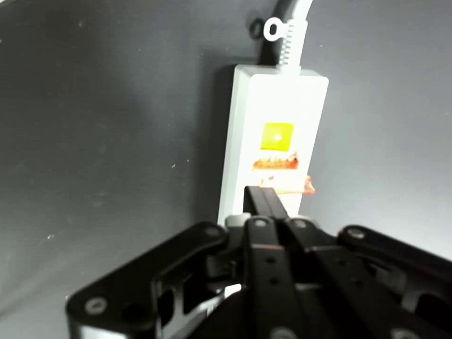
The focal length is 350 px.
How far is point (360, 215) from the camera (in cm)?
31.1
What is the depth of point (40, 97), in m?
0.221
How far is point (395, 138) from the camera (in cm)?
28.0
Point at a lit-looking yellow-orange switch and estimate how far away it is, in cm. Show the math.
Pixel: (276, 136)
Edges: (261, 135), (291, 137)
Size in the image = √((291 − 261)² + (137 − 135)²) = 30 px
Real size ≈ 2.0 cm
Depth = focal length × real size ÷ size in the image = 350 × 2.0 ÷ 30 = 23.3 cm
